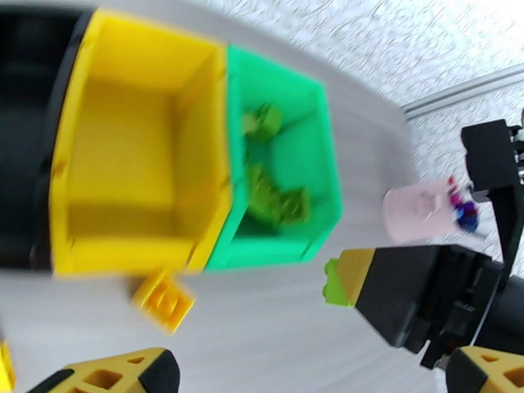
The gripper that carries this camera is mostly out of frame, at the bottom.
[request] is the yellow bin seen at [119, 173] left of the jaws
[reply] Yes
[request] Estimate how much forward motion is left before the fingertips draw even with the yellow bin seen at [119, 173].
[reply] ~15.8 centimetres
